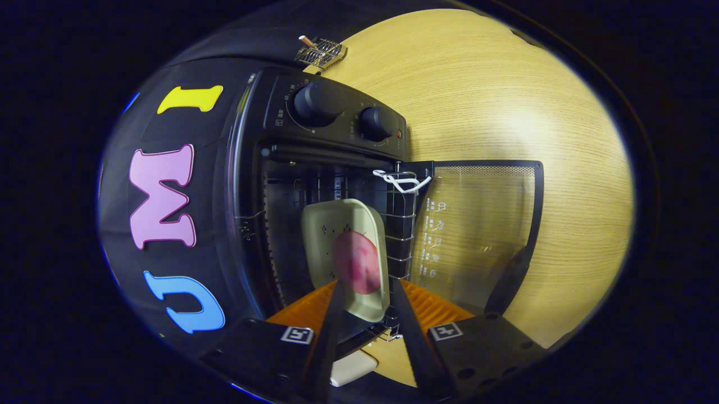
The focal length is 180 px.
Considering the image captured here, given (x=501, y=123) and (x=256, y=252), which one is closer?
(x=256, y=252)

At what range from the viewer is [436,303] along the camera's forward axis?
0.329 feet

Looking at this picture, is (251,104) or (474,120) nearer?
(251,104)

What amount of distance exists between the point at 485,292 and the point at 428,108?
0.911 ft

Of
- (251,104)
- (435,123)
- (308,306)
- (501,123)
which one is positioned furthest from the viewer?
(435,123)

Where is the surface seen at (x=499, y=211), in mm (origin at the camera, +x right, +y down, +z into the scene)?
(143, 2, 158)

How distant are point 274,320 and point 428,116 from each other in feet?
0.903

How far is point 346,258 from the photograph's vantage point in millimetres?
197

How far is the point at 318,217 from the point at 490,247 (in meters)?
0.202

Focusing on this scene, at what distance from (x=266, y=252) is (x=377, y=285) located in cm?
11.8

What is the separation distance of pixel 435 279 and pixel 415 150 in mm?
199

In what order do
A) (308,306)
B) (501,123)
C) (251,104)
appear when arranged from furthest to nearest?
(501,123) > (308,306) > (251,104)

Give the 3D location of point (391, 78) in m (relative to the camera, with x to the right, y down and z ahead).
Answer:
(0.042, -0.238, 0.218)

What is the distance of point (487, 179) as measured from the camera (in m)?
0.164

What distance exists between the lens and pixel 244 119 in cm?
7.7

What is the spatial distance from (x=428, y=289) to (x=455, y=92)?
1.002 feet

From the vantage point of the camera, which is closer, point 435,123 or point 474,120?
point 474,120

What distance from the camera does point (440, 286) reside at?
8.43 inches

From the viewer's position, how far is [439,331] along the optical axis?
0.061 meters

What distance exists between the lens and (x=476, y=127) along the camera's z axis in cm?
16.0

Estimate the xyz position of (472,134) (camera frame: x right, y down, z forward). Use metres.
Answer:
(0.122, -0.097, 0.166)

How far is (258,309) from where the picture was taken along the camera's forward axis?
95 millimetres

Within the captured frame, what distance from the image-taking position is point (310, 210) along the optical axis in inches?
8.21
